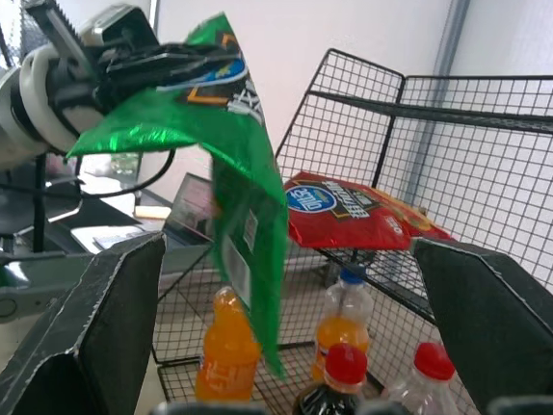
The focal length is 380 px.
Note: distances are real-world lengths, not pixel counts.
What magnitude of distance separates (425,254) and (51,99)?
0.241 meters

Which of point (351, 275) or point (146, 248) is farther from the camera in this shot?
point (351, 275)

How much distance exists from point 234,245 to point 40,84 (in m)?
0.166

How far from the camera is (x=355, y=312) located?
0.422 metres

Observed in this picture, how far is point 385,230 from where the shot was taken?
34.8 cm

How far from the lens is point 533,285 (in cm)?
7.1

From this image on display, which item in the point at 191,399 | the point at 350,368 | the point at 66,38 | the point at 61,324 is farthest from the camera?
the point at 191,399

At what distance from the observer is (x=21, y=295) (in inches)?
15.68

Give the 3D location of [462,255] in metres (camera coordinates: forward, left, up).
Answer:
(0.084, -0.040, -0.011)

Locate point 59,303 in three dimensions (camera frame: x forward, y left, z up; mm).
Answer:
(64, 38, -17)

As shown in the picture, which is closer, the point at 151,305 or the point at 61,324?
the point at 61,324

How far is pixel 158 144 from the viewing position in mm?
158

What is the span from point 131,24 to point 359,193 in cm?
26.7

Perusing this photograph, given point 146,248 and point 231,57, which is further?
point 231,57

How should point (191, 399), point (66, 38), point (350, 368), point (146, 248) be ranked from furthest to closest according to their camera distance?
point (191, 399) > point (350, 368) > point (66, 38) > point (146, 248)

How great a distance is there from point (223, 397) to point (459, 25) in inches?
33.13

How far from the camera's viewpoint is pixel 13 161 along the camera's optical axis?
27.5cm

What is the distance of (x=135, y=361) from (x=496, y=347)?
0.228 feet

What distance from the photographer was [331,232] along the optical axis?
1.071 ft

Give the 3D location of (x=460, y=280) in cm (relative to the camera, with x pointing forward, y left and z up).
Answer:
(8.4, -4.0, -1.6)

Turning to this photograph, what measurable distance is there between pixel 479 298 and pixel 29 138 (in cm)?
28.3

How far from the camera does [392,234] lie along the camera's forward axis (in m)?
0.348

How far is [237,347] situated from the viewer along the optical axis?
36.3cm
